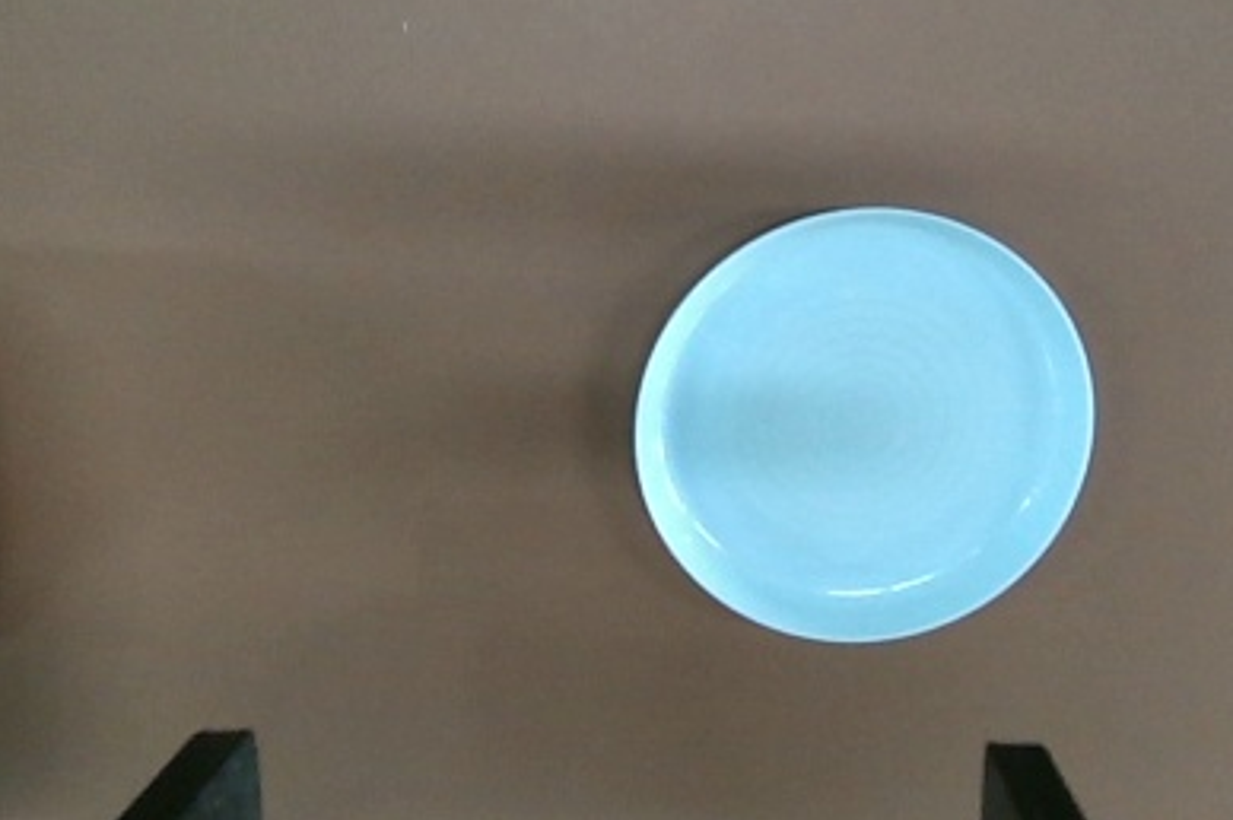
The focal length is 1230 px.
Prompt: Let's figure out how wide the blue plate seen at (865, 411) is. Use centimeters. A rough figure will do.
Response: ~18 cm

